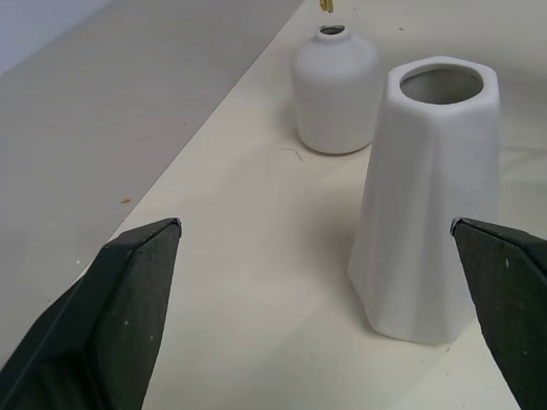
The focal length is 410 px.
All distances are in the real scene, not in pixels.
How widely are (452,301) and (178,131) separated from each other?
31.1cm

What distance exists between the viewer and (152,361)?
0.081 meters

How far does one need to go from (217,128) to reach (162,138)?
0.056 metres

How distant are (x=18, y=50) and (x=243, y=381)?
0.657 metres

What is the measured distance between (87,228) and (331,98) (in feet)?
0.730

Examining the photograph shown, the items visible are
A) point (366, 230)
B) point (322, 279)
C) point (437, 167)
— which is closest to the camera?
point (437, 167)

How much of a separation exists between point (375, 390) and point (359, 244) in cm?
7.7

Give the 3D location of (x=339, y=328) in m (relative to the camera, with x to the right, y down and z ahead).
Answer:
(0.038, 0.072, 0.239)

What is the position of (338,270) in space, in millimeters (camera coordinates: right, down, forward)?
(42, 43, 266)

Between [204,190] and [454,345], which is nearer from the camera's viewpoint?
[454,345]

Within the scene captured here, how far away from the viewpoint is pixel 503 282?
0.082m

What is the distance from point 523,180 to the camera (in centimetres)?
29.2

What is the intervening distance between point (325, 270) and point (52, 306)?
0.708 feet

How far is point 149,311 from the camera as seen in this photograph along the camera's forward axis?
80mm

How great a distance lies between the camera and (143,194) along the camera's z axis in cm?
35.9

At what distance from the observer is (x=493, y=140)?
153 millimetres

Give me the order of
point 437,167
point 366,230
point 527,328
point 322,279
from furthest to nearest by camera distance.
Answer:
point 322,279, point 366,230, point 437,167, point 527,328

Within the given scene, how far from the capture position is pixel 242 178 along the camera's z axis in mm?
351

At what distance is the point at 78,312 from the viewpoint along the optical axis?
0.207 feet

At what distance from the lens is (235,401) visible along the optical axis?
22.1 centimetres

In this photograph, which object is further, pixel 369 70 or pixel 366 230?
pixel 369 70

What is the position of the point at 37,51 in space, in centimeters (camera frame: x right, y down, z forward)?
(-38.6, -25.1, 66.9)

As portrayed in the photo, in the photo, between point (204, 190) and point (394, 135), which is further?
point (204, 190)
